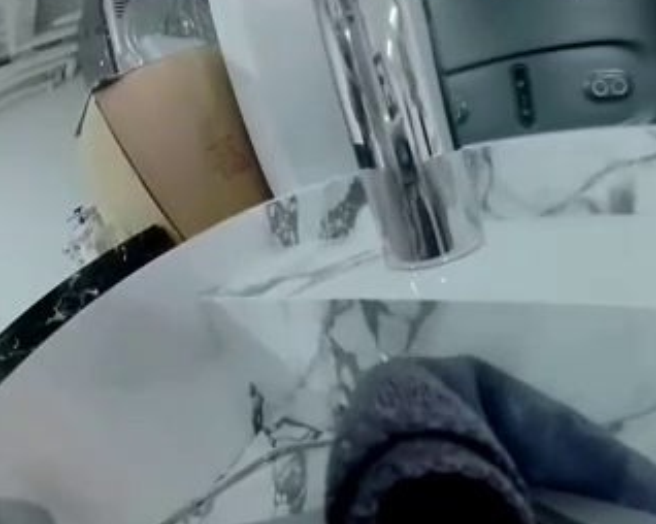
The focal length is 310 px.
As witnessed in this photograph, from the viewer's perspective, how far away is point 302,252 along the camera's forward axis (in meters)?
0.245

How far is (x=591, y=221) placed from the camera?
0.105 meters

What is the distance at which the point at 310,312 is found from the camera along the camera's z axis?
156 millimetres

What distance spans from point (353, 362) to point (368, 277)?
0.144ft

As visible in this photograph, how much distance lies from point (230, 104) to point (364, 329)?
69.2cm

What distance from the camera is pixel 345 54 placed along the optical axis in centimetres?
11.8

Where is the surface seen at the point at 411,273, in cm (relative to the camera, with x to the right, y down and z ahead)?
(3.4, 0.4, 12.9)

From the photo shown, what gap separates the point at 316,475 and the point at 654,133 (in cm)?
28.6

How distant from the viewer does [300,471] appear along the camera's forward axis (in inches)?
8.41

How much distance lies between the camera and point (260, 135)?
0.650 m

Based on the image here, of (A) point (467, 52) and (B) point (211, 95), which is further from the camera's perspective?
(B) point (211, 95)

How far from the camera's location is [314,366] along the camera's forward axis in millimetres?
185

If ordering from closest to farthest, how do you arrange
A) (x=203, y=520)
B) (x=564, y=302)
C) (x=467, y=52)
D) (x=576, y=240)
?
(x=564, y=302), (x=576, y=240), (x=203, y=520), (x=467, y=52)

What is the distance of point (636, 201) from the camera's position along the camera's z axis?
3.68 inches

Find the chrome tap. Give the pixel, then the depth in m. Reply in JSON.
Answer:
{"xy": [384, 95], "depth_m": 0.112}

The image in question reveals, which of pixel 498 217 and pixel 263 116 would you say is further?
pixel 263 116

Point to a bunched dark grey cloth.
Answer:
(417, 444)

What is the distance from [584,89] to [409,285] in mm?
415

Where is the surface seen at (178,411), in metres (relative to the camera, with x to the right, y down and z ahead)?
(-0.127, 0.110, 0.245)
